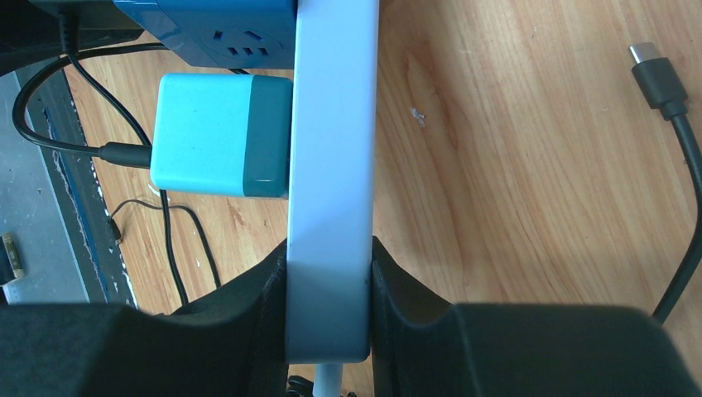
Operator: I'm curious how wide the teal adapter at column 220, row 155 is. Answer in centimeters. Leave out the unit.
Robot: 4.4
